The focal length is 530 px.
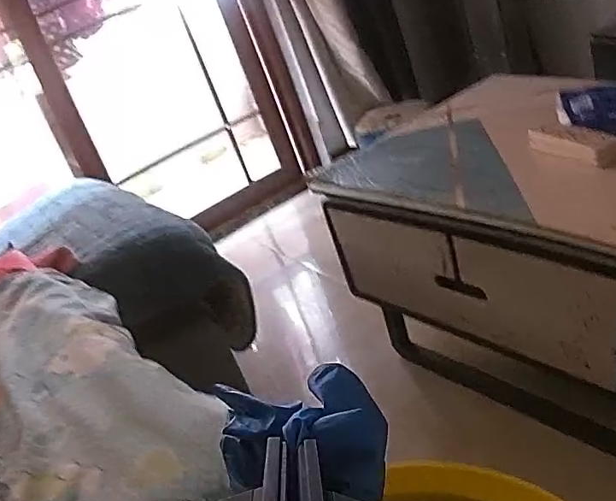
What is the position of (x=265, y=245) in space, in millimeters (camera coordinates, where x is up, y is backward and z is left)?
(18, -1902, 154)

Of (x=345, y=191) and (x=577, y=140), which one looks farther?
(x=345, y=191)

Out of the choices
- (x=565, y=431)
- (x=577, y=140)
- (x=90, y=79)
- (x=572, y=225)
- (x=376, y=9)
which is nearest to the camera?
(x=572, y=225)

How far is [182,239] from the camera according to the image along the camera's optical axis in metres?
0.95

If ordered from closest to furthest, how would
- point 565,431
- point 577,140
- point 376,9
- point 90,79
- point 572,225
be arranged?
1. point 572,225
2. point 577,140
3. point 565,431
4. point 90,79
5. point 376,9

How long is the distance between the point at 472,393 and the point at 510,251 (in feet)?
1.37

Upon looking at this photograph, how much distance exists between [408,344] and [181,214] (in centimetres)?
127.0

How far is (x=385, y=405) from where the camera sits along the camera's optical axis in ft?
3.44

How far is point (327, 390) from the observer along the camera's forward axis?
144mm

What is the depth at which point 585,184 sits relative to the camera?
0.69 m

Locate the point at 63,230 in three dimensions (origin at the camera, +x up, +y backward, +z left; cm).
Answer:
(5.9, -110.1, 55.1)

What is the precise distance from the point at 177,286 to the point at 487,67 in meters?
1.78

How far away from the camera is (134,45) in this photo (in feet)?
5.98

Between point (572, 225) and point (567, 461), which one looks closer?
point (572, 225)

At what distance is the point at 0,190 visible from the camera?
165.3 cm

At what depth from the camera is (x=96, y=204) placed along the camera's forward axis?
1.19 m

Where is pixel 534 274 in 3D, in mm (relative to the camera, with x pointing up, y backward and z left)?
(-26, -678, -312)

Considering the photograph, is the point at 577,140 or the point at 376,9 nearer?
the point at 577,140

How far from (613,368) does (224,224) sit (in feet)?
5.65

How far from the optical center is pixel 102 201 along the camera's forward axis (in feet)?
3.97

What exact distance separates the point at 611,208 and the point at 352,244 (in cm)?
51.0

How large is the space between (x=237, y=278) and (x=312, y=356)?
39.4 centimetres

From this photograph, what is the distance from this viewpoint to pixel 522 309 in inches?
29.03
